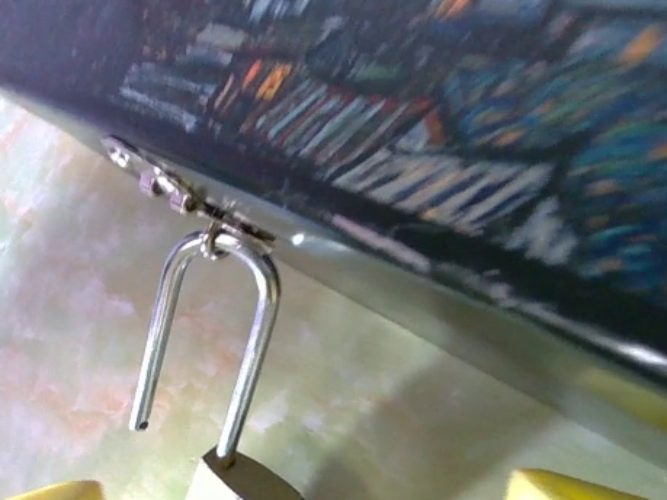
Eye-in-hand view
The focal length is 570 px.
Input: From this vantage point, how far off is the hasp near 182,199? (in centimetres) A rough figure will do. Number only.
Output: 9
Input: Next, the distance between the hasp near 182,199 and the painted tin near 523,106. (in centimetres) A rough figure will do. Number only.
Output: 6
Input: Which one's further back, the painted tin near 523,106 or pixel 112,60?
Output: pixel 112,60
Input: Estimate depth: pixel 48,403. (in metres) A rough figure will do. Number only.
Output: 0.20
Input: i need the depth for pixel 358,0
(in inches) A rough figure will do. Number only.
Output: 3
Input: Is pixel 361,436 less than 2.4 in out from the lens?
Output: No.
